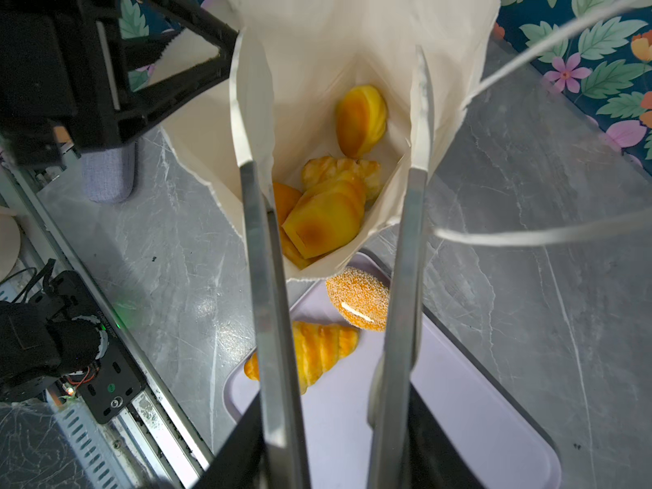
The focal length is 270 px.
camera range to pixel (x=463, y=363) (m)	0.368
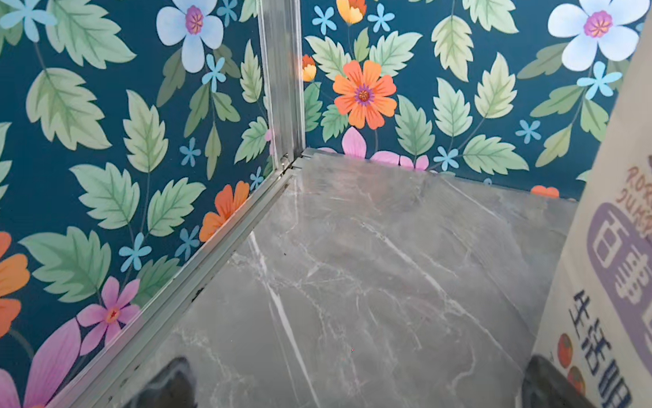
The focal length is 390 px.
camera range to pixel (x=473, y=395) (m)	0.263
